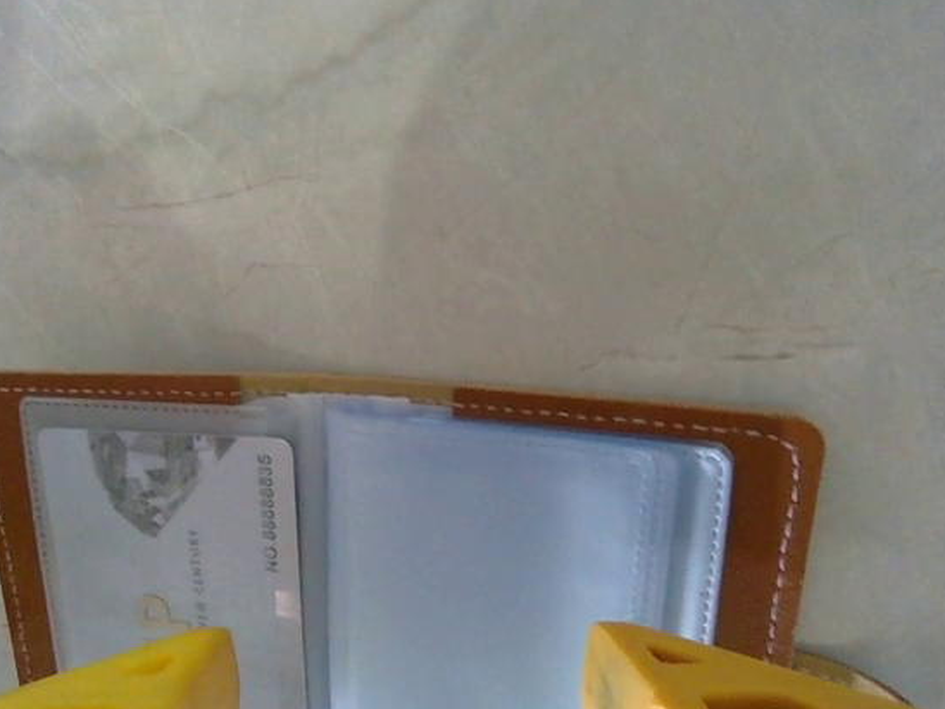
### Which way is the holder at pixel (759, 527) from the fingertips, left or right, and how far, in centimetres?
5.5 centimetres to the right

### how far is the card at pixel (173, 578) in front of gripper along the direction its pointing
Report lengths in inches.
1.7 inches

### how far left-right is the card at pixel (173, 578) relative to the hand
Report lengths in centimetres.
4.8 centimetres to the left

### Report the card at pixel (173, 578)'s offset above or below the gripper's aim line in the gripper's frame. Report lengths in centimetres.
2.1 centimetres down

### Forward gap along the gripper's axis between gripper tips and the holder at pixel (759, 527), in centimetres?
1.8 centimetres

